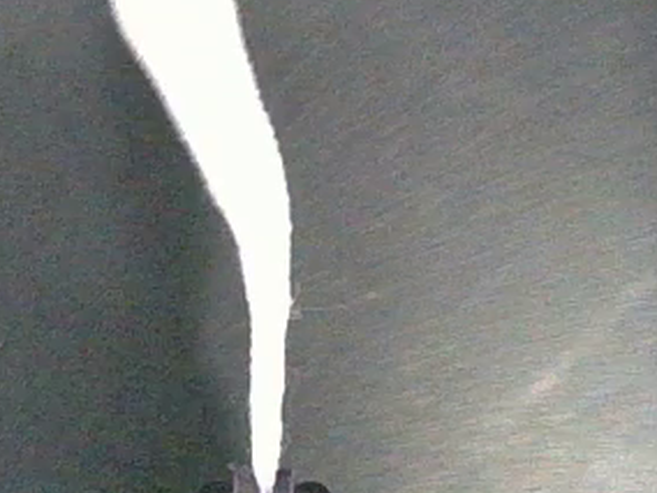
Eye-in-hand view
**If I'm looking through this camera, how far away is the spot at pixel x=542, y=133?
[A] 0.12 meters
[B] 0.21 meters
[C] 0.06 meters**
[A] 0.12 meters

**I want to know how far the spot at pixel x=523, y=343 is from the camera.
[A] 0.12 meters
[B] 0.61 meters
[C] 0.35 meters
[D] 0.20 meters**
[A] 0.12 meters

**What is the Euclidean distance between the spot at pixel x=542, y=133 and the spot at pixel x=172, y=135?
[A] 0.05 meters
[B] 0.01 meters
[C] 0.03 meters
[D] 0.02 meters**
[A] 0.05 meters

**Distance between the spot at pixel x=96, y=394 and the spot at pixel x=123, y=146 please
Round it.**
0.03 meters

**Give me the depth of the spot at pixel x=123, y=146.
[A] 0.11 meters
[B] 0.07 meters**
[A] 0.11 meters

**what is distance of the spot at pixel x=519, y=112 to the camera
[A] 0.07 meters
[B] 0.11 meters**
[B] 0.11 meters

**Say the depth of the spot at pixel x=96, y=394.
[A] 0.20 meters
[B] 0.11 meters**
[B] 0.11 meters

